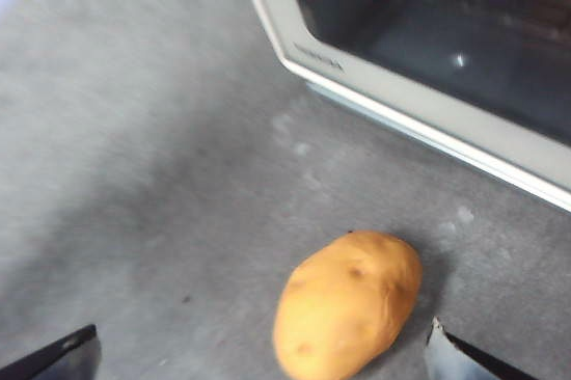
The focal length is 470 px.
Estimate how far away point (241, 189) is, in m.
0.352
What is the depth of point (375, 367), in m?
0.271
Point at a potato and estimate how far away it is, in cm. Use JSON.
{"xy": [347, 301], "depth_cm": 23.4}
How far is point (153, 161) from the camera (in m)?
0.396
